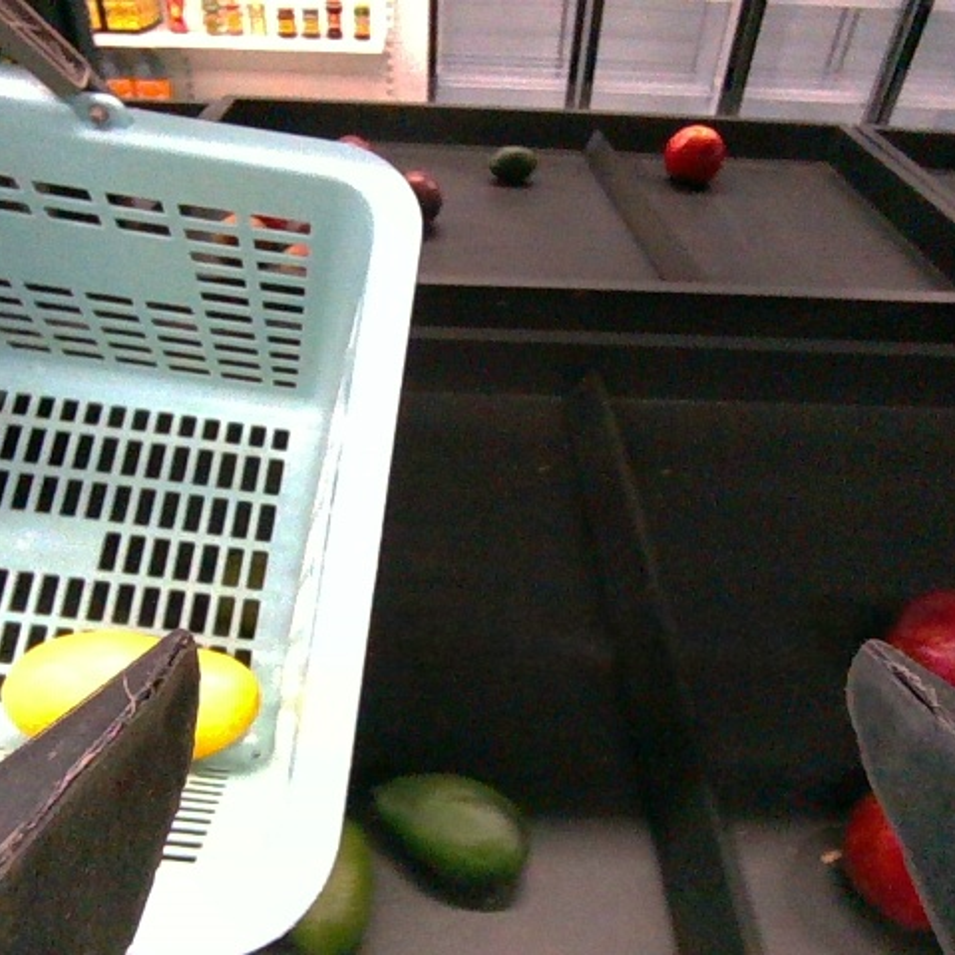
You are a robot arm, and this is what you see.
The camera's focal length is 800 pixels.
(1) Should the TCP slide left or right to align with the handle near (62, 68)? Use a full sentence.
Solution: In this image, the handle near (62, 68) sits on the gripper's left.
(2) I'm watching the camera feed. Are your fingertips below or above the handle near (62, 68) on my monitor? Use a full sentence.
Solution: In the image, the fingertips are below the handle near (62, 68).
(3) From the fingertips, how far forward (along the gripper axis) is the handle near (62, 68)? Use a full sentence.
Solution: Along the gripper's pointing direction, the handle near (62, 68) lies ahead of the fingertips by 24.2 centimetres.
